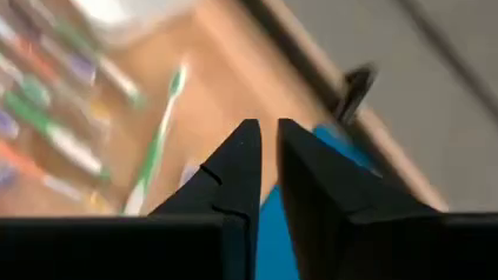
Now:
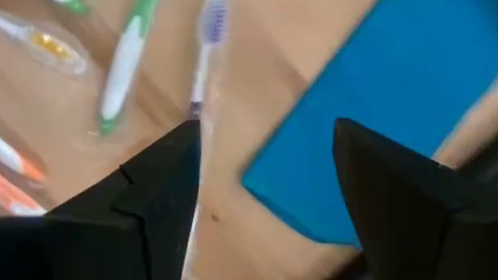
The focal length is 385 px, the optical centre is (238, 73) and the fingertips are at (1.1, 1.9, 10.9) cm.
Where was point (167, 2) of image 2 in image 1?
[160, 169]
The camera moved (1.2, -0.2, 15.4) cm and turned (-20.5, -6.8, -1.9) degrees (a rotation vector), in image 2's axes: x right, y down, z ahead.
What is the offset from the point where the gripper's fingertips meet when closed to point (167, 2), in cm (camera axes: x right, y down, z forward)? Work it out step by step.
Same point in image 1: (160, 169)
Lens distortion: small
Without the rotation = (160, 169) rotated by (20.5, 6.8, 1.9) degrees = (208, 27)
Parallax in x = 208 - 167 = 41 px
Pixels from centre = 208 - 238 = -30 px
Depth = (focal length * move right - pixels from centre * move ahead) / parallax = (385 * 1.2 - (-30) * 15.4) / 41 = (462 - (-462)) / 41 = 924 / 41 = 22.5 cm
Right of the camera = (x - centre x) * depth / focal length = (167 - 238) * 22.5 / 385 = -4.1 cm
Down from the camera = (y - centre y) * depth / focal length = (2 - 73) * 22.5 / 385 = -4.1 cm
From the fingertips = (right, down, depth) - fingertips = (-4.1, -4.1, 22.5) - (1.1, 1.9, 10.9) = (-5.2, -6.0, 11.6) cm
Is that point where the fingertips would close? no
